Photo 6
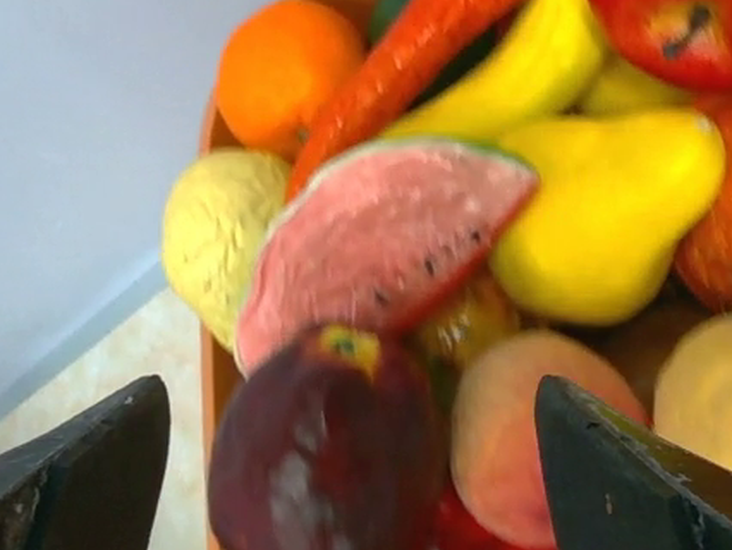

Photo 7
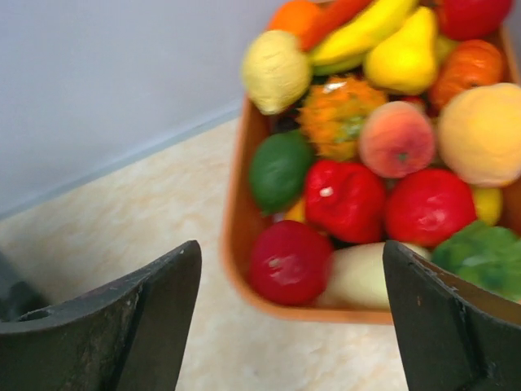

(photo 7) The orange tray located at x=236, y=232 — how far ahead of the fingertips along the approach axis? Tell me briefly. Approx. 0.111 metres.
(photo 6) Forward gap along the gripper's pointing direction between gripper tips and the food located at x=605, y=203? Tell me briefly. Close to 0.086 metres.
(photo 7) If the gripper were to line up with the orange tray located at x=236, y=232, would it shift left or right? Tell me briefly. Confirmed: left.
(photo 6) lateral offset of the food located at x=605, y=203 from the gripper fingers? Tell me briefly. 0.076 metres right.
